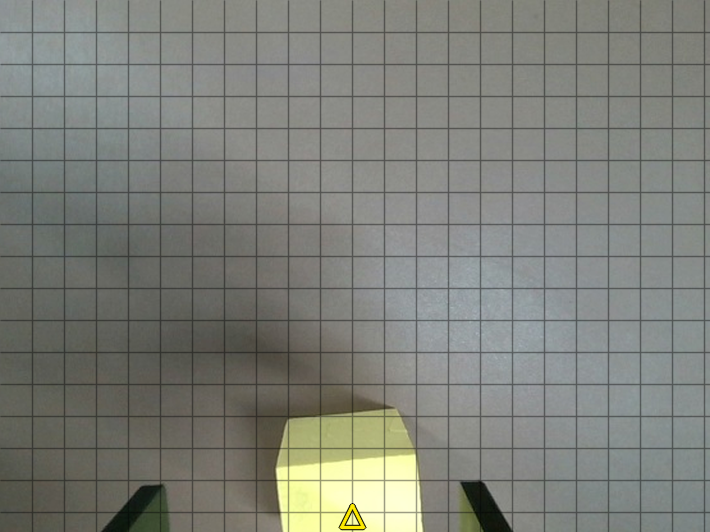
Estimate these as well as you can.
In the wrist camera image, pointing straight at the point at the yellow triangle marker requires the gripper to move down.
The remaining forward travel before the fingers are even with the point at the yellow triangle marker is 1.5 in.
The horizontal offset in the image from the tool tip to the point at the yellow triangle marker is 0.5 in to the right.
